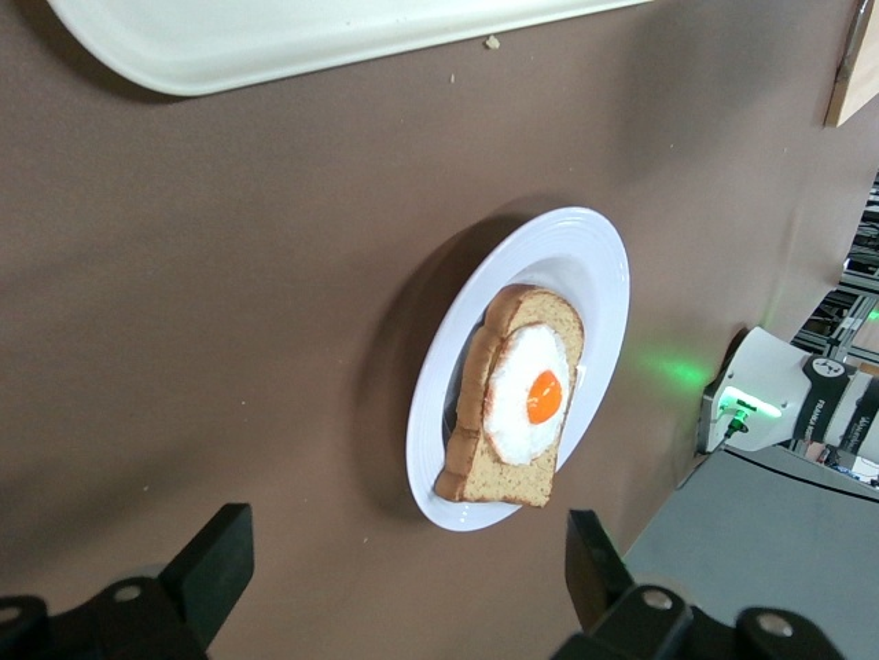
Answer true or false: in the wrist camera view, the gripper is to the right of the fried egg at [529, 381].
False
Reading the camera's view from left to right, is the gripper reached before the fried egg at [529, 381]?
Yes
